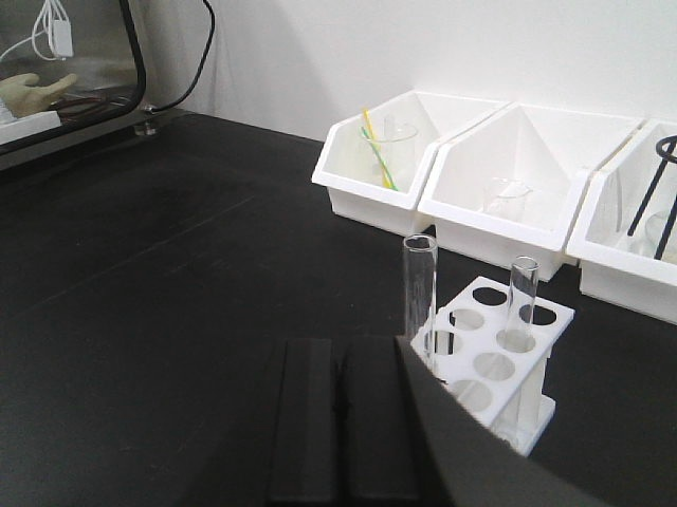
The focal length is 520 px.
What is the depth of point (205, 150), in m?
0.98
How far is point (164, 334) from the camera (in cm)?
53.2
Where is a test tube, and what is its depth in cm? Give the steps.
Position in the image: (419, 247)
Edges: (404, 302), (435, 302)
Span in pixels = 435 - 404 = 31 px
Real span ≈ 1.7 cm
Depth = focal length * real span / span in pixels = 520 * 1.7 / 31 = 28.5 cm
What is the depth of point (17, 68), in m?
0.90
